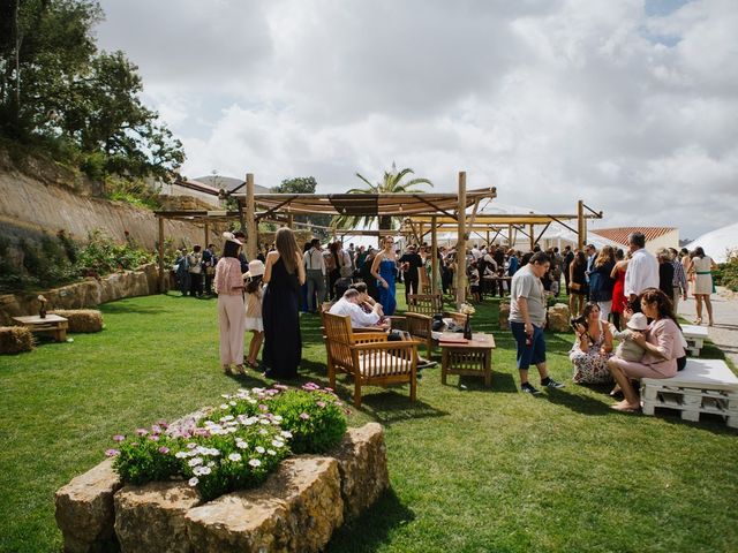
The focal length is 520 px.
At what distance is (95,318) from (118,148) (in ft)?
47.6

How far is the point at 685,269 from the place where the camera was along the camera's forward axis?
45.0 feet

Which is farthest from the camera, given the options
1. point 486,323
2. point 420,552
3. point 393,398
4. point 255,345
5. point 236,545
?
point 486,323

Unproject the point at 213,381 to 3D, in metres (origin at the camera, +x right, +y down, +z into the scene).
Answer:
(-1.87, 1.27, 6.24)

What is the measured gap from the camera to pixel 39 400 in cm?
553

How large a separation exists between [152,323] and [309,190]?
58301mm

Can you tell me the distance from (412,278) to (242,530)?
10.4 meters

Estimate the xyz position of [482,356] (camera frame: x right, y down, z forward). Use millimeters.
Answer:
(1405, 991, 6414)

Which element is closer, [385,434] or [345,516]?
[345,516]

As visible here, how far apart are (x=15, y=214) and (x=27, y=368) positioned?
26.6ft

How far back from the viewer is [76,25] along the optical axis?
17.6m

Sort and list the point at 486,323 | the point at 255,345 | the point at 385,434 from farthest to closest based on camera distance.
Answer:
the point at 486,323 > the point at 255,345 > the point at 385,434

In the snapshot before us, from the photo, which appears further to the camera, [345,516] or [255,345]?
[255,345]

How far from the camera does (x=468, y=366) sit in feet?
22.2

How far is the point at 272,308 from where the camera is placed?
21.2ft

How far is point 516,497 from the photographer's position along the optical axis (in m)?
3.51

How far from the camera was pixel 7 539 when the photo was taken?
9.75 feet

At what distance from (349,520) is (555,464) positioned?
178 centimetres

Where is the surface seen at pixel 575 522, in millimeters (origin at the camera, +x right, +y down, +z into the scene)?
(1273, 1514, 3189)

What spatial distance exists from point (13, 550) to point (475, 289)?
559 inches

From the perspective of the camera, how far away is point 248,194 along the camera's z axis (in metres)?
9.38

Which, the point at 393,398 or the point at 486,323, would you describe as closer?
the point at 393,398

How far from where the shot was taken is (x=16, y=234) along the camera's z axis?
1274 cm
